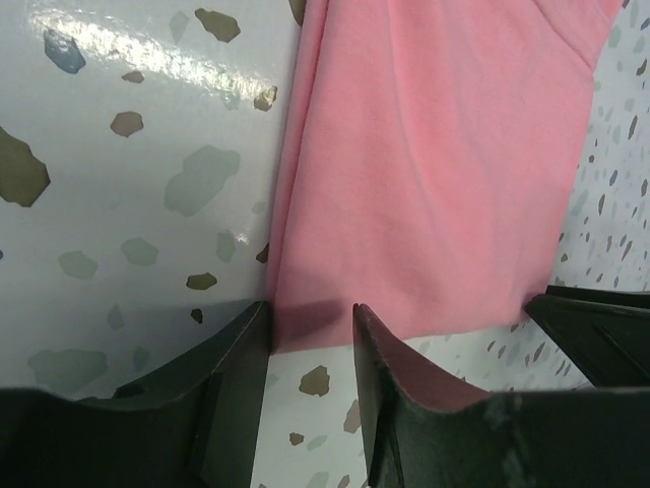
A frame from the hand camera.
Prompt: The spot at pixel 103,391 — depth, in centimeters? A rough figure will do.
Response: About 12 centimeters

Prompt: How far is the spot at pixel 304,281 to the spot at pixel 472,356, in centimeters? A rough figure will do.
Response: About 17 centimeters

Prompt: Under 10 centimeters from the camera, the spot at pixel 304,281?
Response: Nope

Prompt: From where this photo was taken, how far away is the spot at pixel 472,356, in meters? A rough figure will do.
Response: About 0.27 meters

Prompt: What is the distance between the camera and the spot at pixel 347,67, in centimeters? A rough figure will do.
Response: About 13 centimeters

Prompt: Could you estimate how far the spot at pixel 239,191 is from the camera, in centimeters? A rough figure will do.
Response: About 13 centimeters

